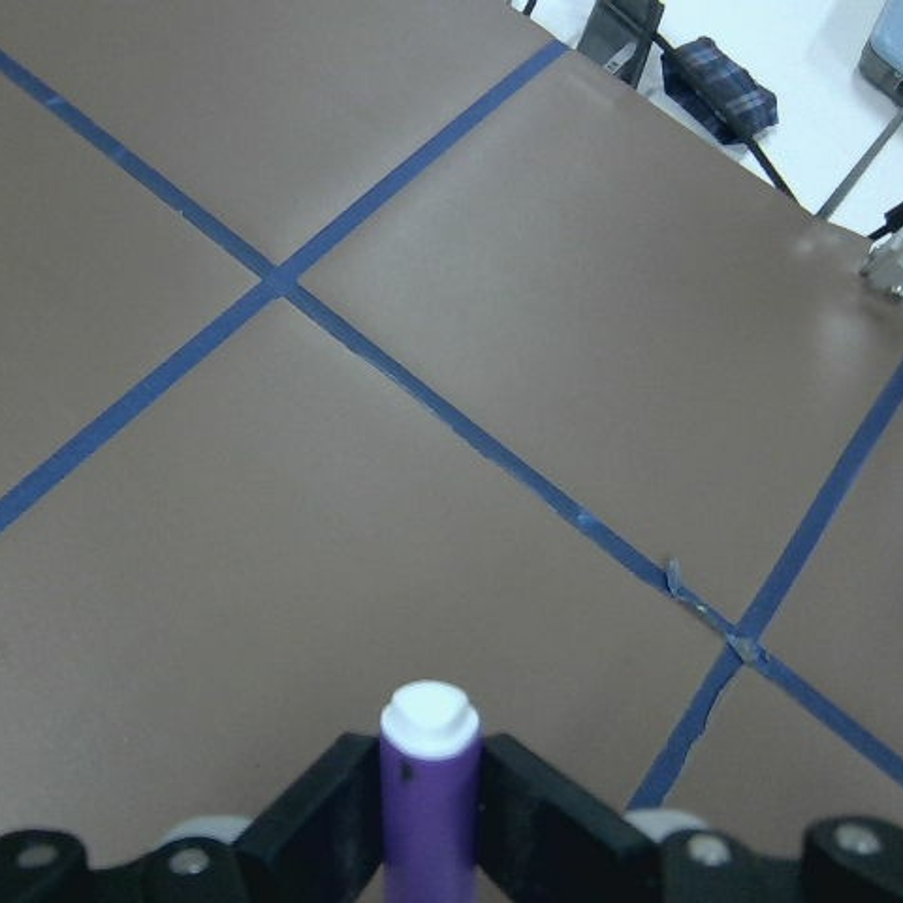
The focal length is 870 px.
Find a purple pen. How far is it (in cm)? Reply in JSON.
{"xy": [426, 791], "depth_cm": 13.4}
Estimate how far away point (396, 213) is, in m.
0.413
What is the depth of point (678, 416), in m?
0.391
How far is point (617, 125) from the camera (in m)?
0.465
